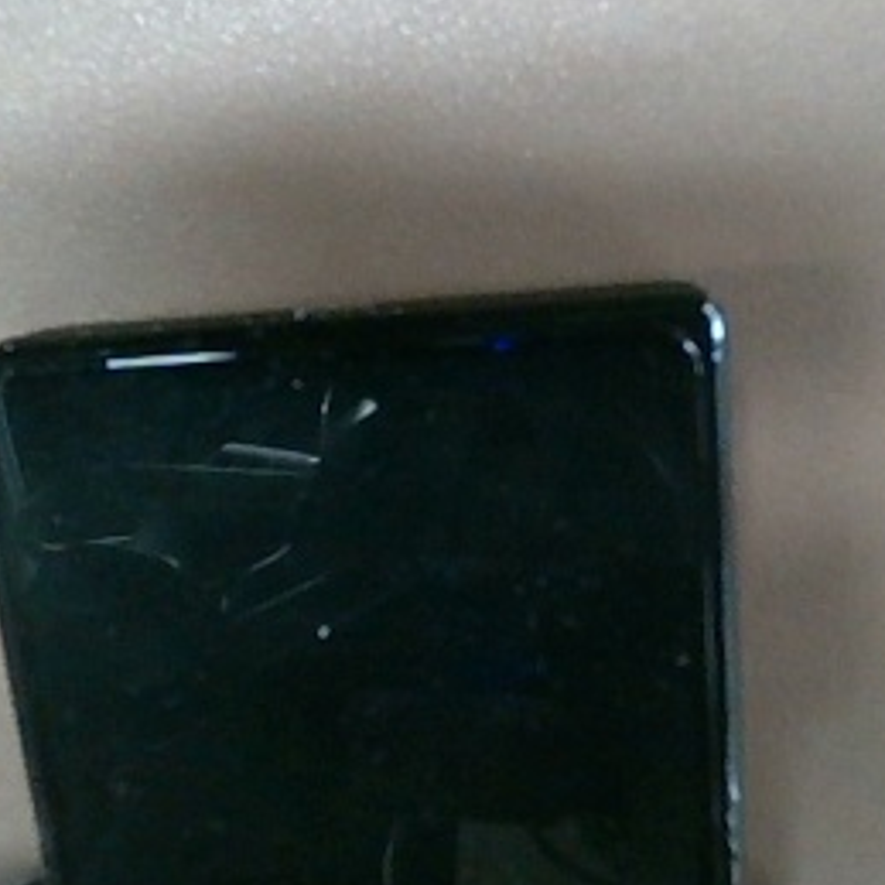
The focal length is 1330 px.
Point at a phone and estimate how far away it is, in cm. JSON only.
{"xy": [367, 596], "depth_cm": 12.3}
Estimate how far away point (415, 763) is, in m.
0.13
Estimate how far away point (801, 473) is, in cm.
13.5
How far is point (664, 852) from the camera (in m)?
0.13
